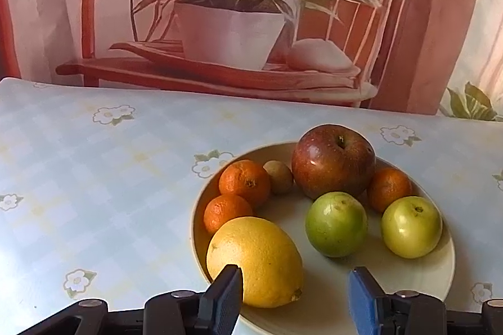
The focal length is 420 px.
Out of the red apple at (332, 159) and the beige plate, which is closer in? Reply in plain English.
Measured from the camera, the closer of the red apple at (332, 159) and the beige plate is the beige plate.
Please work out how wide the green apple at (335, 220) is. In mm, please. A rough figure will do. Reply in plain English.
Edge to edge, the green apple at (335, 220) spans 44 mm.
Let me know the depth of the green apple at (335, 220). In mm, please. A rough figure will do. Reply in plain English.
Looking through the camera, the green apple at (335, 220) is about 283 mm away.
